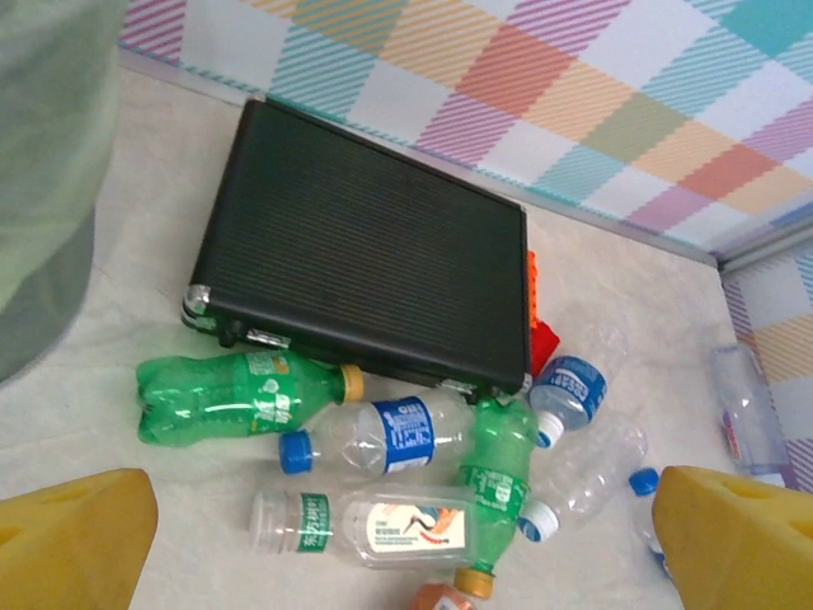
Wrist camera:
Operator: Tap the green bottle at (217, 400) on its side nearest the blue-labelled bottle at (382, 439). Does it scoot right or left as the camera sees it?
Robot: left
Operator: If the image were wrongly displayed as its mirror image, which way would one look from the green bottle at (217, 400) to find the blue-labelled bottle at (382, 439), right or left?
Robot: left
